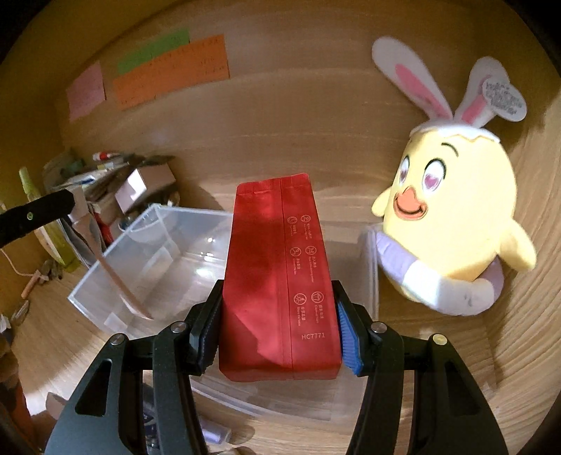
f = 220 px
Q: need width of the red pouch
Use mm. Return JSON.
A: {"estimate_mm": 52}
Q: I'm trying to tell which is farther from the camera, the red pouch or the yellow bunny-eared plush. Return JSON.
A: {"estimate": "yellow bunny-eared plush"}
